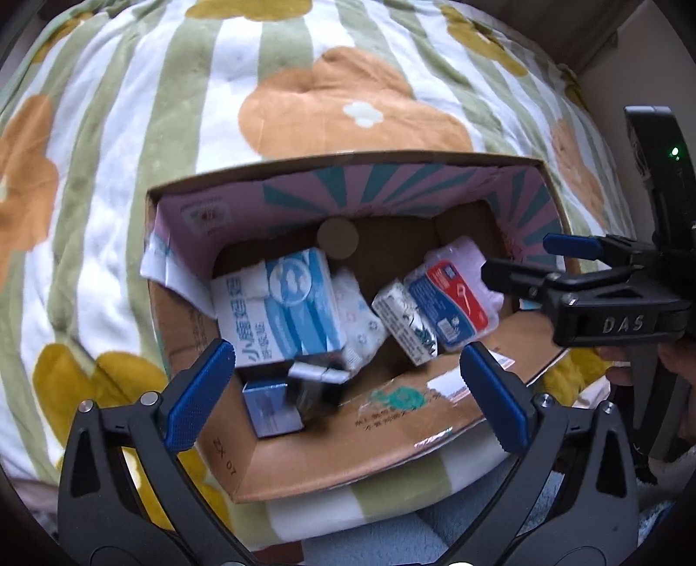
* **Euclidean distance the blue-and-white carton at pixel (283, 305) to the spot at (281, 316):** 7 millimetres
* **the blue-and-white carton at pixel (283, 305) depth:** 177 millimetres
* **range to the spot at (195, 137):** 202 millimetres
* **the spot at (235, 129) → the spot at (438, 97) length:** 218 millimetres
